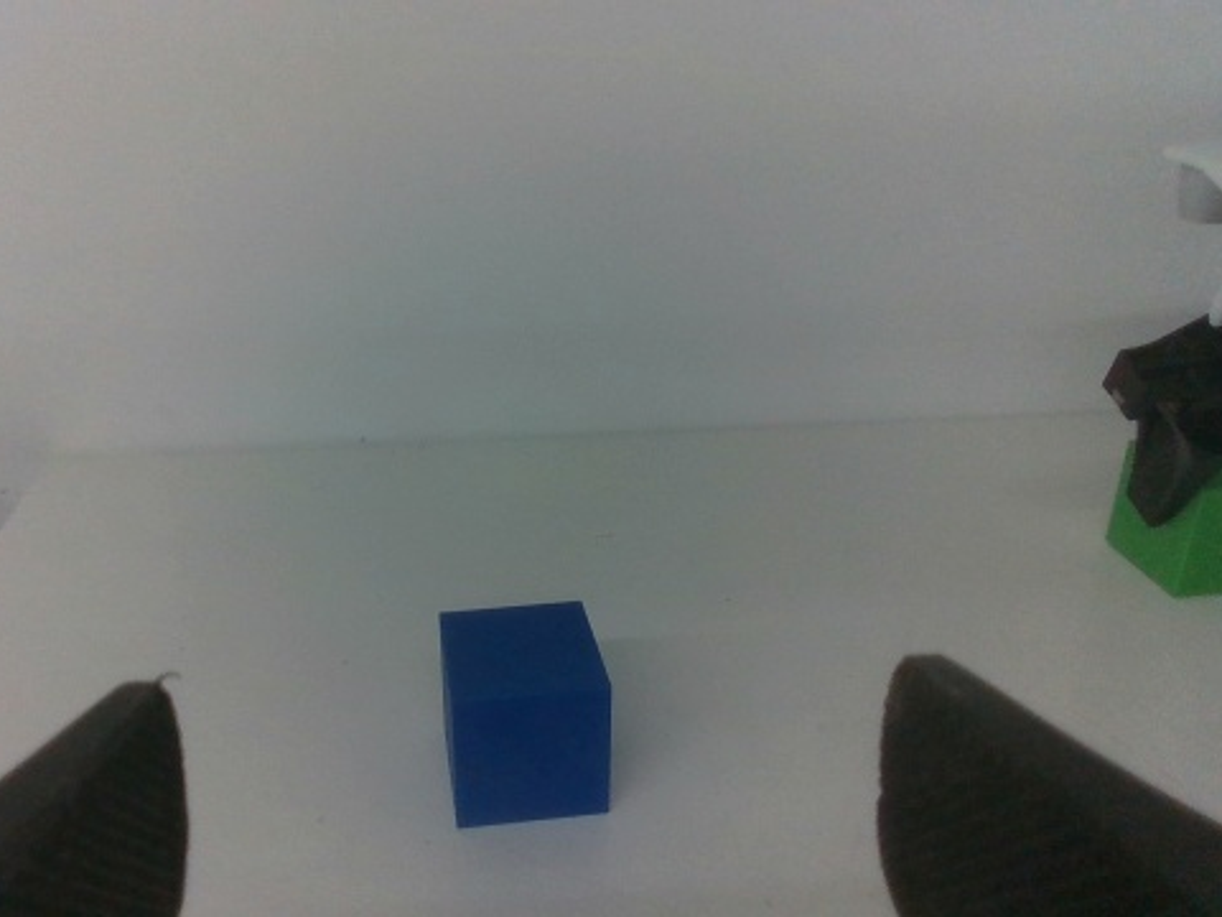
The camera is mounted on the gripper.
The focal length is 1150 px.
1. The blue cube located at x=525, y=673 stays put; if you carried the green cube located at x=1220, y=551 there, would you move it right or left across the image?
left
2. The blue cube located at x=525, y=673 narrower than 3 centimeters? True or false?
False
